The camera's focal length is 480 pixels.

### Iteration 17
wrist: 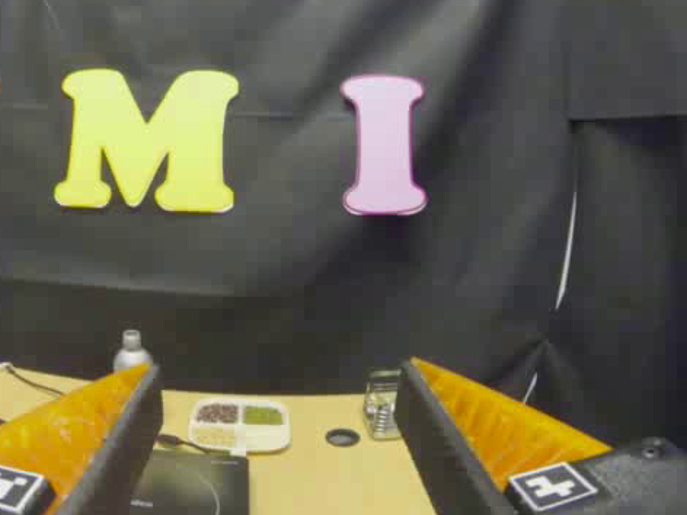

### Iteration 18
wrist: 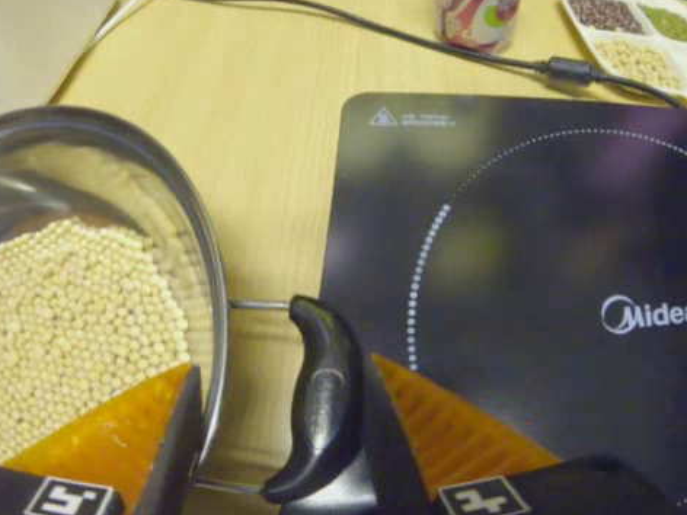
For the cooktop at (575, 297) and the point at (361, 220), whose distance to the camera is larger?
the point at (361, 220)
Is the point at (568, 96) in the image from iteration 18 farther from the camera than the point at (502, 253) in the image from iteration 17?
no
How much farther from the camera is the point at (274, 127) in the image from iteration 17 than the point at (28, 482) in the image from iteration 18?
792 millimetres
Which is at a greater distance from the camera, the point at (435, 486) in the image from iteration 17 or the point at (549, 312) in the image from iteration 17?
the point at (549, 312) in the image from iteration 17
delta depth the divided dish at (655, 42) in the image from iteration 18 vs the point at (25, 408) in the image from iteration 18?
105 millimetres
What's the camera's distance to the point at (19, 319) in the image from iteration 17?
809 millimetres
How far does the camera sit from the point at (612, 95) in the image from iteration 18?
282 millimetres
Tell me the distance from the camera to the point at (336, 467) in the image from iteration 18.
133 millimetres
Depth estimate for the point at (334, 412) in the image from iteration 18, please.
137 millimetres
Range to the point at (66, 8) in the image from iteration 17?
703 millimetres
